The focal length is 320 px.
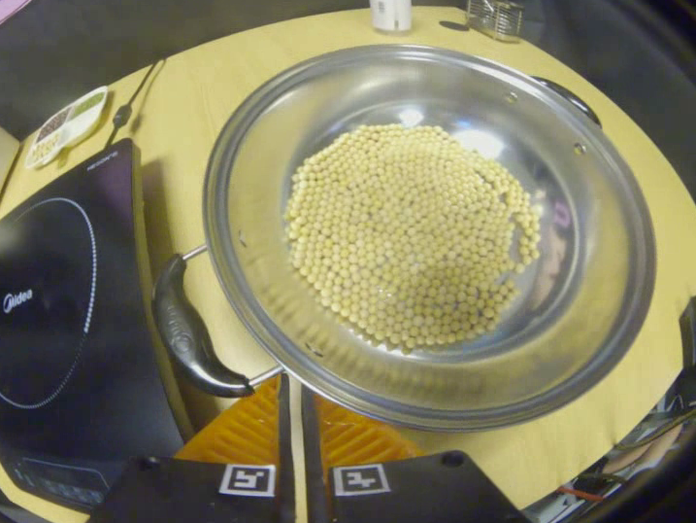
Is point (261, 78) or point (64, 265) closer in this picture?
point (64, 265)

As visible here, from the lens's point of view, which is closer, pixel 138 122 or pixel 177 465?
pixel 177 465

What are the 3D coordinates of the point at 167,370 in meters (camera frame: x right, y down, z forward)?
(-0.094, 0.068, 0.137)

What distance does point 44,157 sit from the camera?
250mm

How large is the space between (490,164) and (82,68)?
1.959ft

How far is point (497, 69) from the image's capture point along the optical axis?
0.18 meters

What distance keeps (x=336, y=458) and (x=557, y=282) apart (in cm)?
19.4

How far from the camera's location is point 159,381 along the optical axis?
125mm

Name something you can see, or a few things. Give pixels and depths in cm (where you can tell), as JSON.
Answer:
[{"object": "steel pot", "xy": [574, 304]}, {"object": "black induction cooktop", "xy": [49, 304], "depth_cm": 13.6}]

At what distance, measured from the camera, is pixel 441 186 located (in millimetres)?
226

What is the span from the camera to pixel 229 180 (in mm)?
155

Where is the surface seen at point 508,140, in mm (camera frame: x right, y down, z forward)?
(141, -112, 221)

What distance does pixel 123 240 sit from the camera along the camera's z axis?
0.519 ft

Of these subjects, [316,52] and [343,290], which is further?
[316,52]

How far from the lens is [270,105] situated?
17.7 centimetres

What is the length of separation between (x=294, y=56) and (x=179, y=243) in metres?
0.31

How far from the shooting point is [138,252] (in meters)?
0.16

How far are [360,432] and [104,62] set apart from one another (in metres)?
0.61
